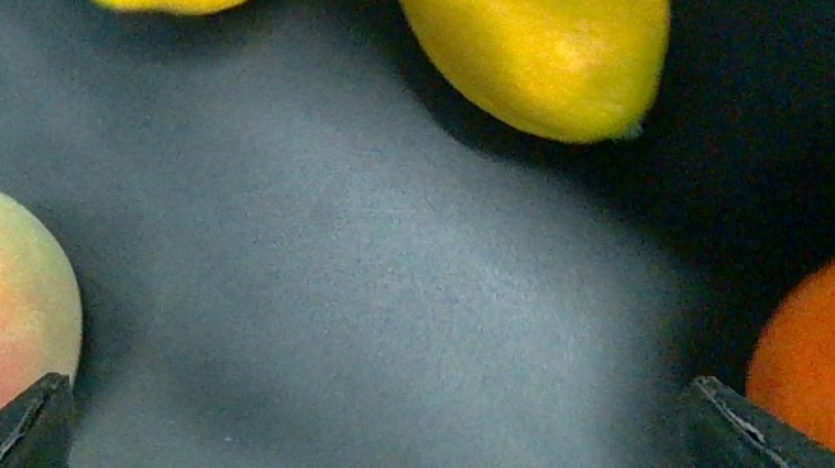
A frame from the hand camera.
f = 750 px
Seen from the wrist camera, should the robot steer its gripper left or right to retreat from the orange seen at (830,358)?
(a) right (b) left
b

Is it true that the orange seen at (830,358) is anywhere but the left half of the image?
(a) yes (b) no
a

